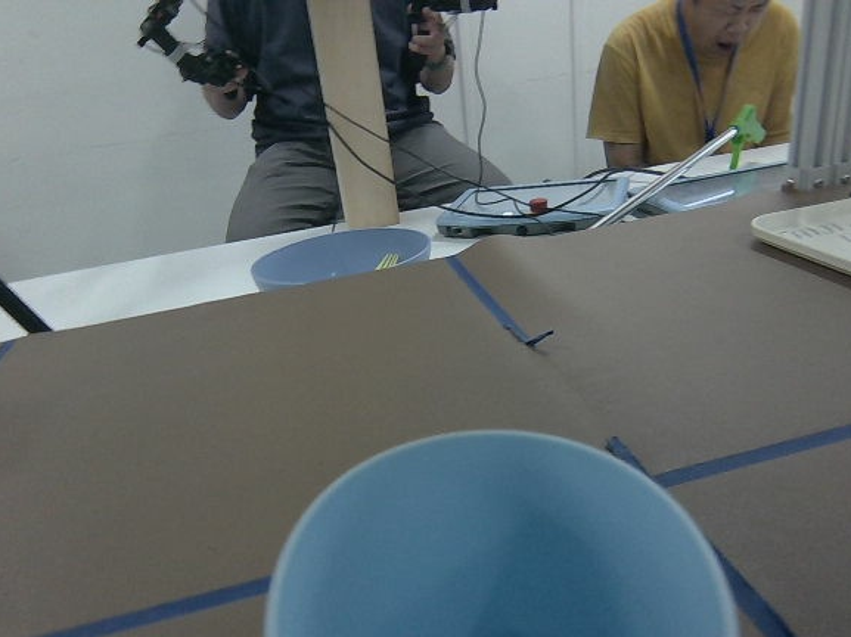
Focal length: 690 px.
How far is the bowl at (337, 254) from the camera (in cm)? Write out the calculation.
Real size ~ 19.8 cm
Edge pixels: (251, 271), (429, 236)
Size in the image = sqrt((429 - 251)**2 + (271 - 236)**2) = 181 px
Depth = focal length * real size / size in the image = 690 * 19.8 / 181 = 75.5 cm
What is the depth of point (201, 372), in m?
0.49
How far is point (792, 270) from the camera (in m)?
0.52
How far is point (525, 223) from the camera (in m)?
1.02
